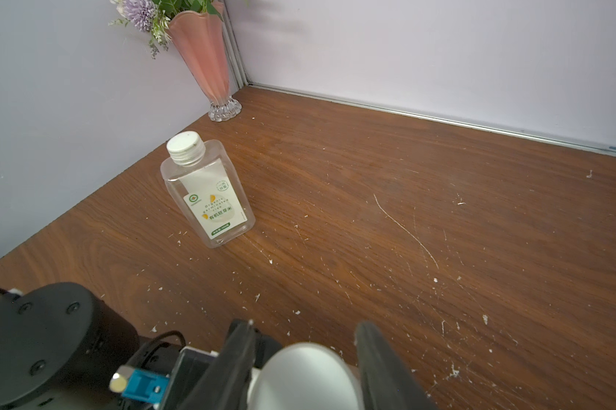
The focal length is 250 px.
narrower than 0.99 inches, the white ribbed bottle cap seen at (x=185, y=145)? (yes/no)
No.
